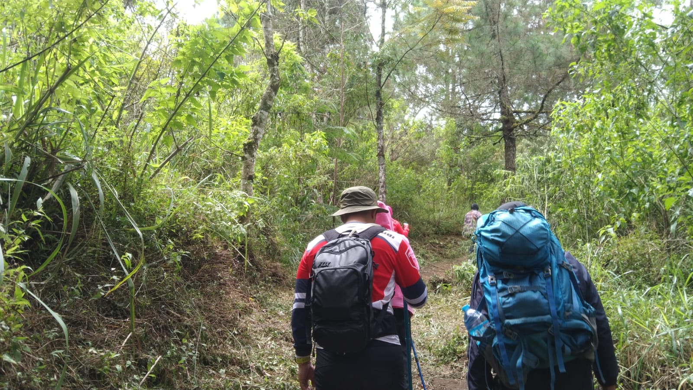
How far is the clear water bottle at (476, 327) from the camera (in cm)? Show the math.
Opposite edges: (466, 304), (488, 337)
Actual size ≈ 20.6 cm
Size in pixels = √((488 − 466)² + (337 − 304)²) = 40 px
Focal length ≈ 430 px
Distance = focal length × actual size ÷ size in pixels = 430 × 20.6 ÷ 40 = 221.4 cm
